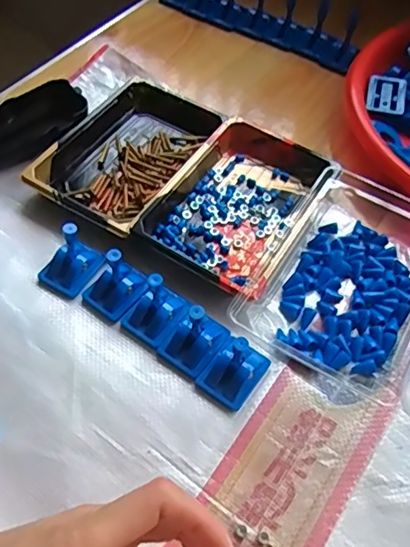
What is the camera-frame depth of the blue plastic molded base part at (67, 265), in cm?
39.2
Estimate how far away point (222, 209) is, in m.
0.425
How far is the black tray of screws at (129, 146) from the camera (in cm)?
47.7
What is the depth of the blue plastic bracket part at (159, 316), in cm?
38.3
